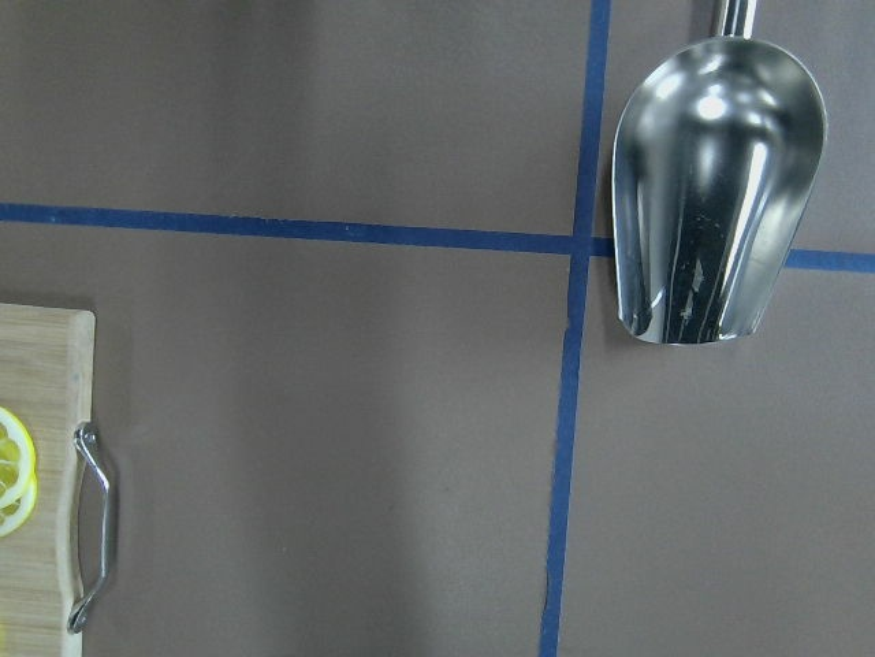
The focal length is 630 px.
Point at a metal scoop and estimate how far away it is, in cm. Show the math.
Pixel: (721, 133)
Edge pixels: (657, 341), (751, 39)
Span in the image = √((751 − 657)² + (341 − 39)²) = 316 px
Physical span ≈ 14.9 cm
Depth = focal length × physical span ÷ span in the image = 630 × 14.9 ÷ 316 = 29.7 cm
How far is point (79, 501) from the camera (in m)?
0.353
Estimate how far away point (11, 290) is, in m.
0.350
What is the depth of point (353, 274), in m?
0.344
